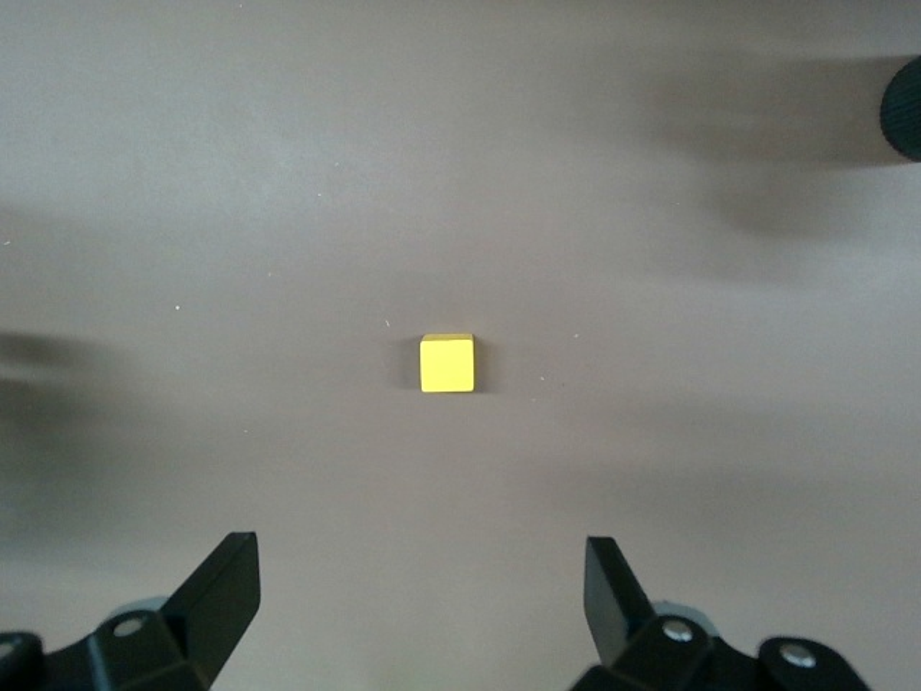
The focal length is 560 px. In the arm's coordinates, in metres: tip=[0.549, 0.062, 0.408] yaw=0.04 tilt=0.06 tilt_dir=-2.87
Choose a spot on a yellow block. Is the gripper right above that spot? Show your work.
Yellow block: pixel (446, 353)
Where the gripper would land: (470, 361)
Offset right in the picture ≈ -0.022 m
Offset up in the picture ≈ 0.008 m
Picture right, in the arm's axes = (cos(yaw), sin(yaw)) = (cos(0.04), sin(0.04)) = (0.999, 0.040)
Picture up, in the arm's axes = (-sin(yaw), cos(yaw)) = (-0.040, 0.999)
Move = offset right × picture right + offset up × picture up = -0.022 × (0.999, 0.040) + 0.008 × (-0.040, 0.999) = (-0.022, 0.007) m
Goal = tip + move = (0.549, 0.062) + (-0.022, 0.007) = (0.527, 0.069) m
Length of the move = √((-0.022)² + 0.007²) = 0.023 m
Lined up (within 0.02 m)? 0.023 ≥ 0.02, so no
